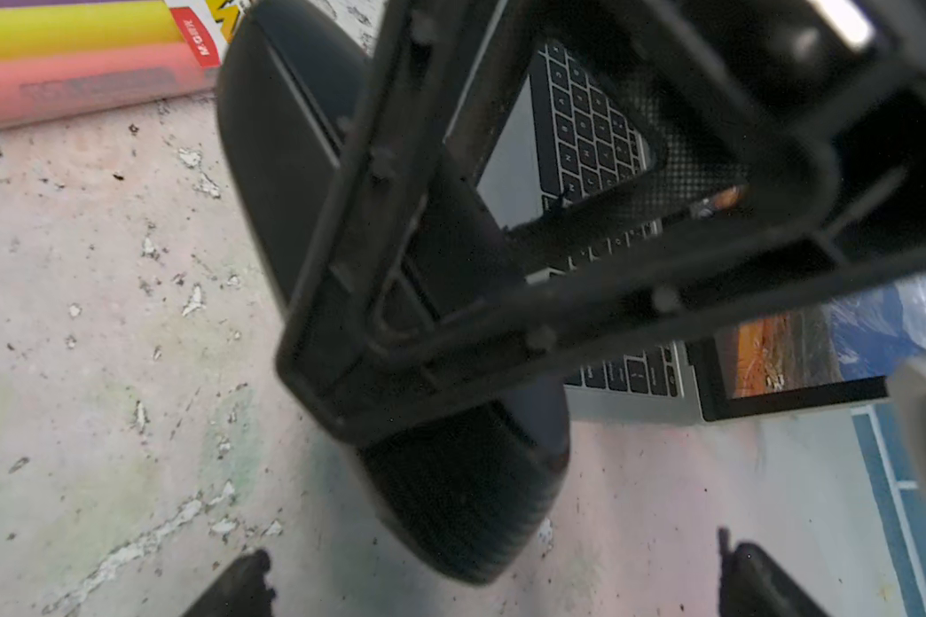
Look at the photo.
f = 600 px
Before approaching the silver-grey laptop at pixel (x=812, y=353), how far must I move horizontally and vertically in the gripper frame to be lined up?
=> You'd move 17.8 cm to the right and 11.4 cm down.
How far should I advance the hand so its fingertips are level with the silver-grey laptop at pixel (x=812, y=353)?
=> About 20.4 cm, forward only.
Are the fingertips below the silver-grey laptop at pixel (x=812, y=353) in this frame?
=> Yes.
